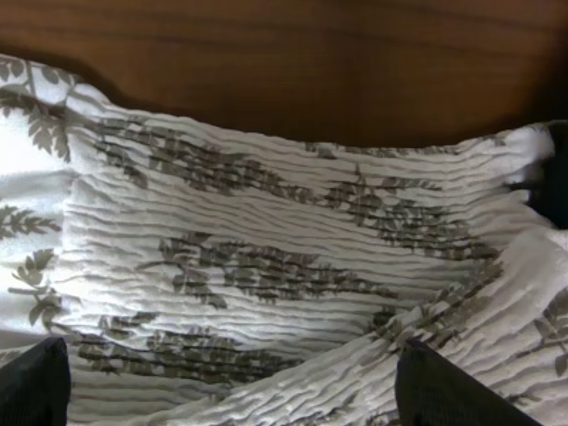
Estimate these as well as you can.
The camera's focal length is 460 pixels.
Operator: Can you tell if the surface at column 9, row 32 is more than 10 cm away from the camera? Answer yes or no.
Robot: Yes.
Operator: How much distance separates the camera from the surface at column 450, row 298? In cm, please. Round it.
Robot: 17 cm.
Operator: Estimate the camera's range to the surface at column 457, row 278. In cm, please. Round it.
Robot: 18 cm.
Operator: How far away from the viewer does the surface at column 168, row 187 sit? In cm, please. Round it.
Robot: 16 cm.
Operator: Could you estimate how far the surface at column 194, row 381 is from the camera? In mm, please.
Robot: 164 mm.
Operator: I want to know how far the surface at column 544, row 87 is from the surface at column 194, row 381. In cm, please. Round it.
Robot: 19 cm.
